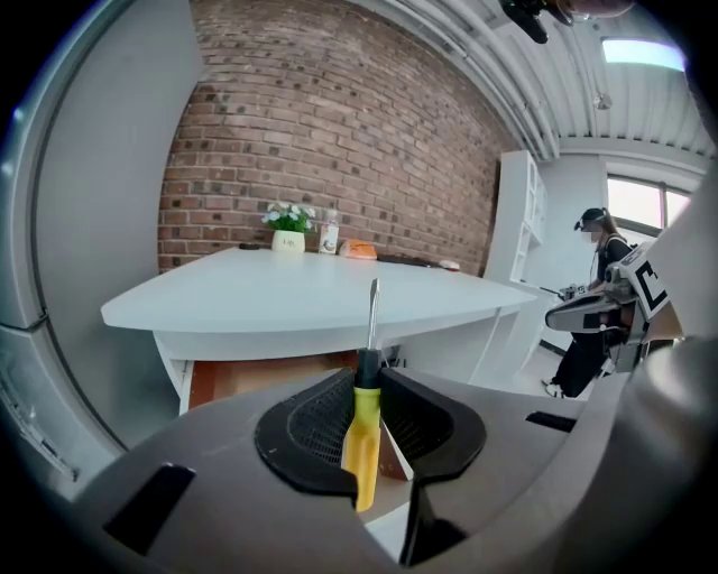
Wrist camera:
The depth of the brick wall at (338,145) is 0.615 m.
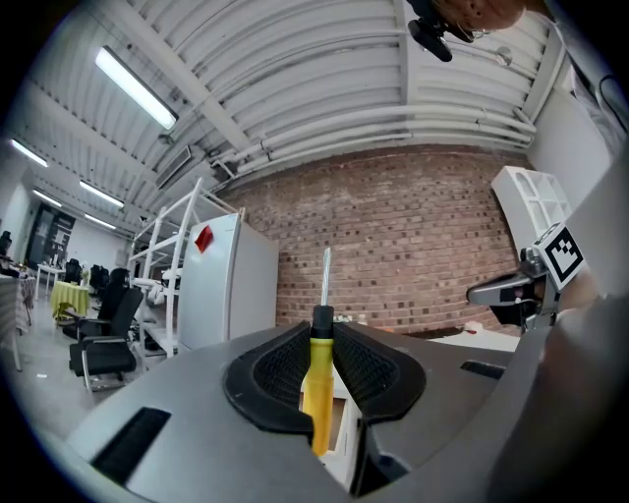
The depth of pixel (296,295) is 1.187 m.
